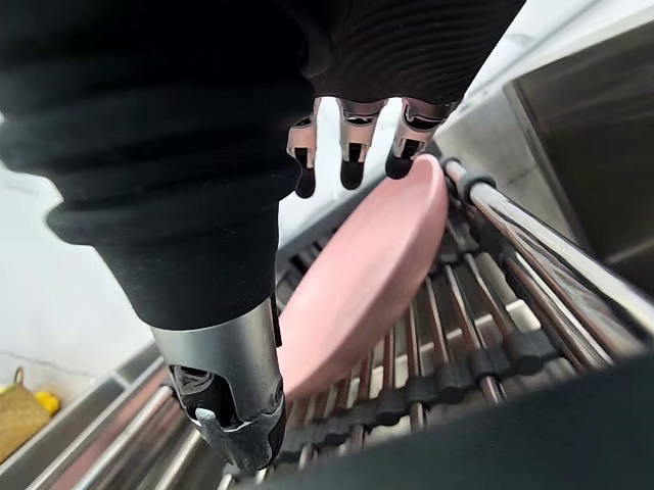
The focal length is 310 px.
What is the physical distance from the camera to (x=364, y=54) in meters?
0.07

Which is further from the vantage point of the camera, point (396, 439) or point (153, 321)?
point (396, 439)

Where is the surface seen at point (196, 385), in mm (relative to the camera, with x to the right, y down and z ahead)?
(-27, 28, 68)

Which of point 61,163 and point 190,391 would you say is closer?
point 61,163

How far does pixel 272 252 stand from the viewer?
6.5cm

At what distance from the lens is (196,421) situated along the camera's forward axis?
0.07m

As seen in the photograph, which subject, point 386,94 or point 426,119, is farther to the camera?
point 426,119

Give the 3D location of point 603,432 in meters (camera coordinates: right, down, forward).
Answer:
(0.053, 0.032, 0.057)

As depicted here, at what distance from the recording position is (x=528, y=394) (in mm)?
71

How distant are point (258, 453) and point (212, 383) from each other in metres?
0.02

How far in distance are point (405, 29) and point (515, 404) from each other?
8.3cm

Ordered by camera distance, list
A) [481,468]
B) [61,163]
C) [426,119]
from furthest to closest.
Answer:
[426,119]
[481,468]
[61,163]

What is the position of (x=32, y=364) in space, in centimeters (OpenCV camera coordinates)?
(-67.2, 25.2, 72.4)

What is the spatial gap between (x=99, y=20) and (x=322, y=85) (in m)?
0.05

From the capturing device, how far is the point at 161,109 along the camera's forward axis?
4.2 centimetres

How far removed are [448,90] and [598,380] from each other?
78 mm

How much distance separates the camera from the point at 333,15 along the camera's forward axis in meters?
0.05

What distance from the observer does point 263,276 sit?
0.07 metres

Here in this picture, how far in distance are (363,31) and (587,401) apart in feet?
0.28

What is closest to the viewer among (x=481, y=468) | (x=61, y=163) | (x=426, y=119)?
(x=61, y=163)

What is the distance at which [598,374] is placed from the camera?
2.53 inches

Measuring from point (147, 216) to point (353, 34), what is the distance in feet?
0.18

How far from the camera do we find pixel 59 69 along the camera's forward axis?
0.04 m
